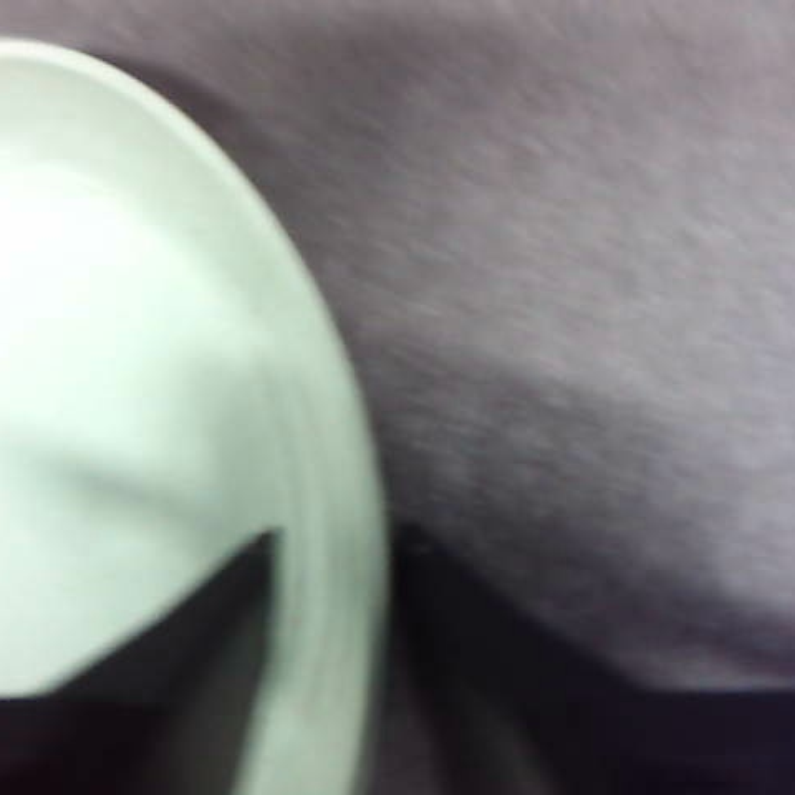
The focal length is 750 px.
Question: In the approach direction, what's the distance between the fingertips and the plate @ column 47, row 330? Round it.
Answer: 4 centimeters

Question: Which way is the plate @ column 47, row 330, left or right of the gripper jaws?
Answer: left

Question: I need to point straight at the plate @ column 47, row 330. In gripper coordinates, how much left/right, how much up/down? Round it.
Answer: 6 centimeters left and 3 centimeters up

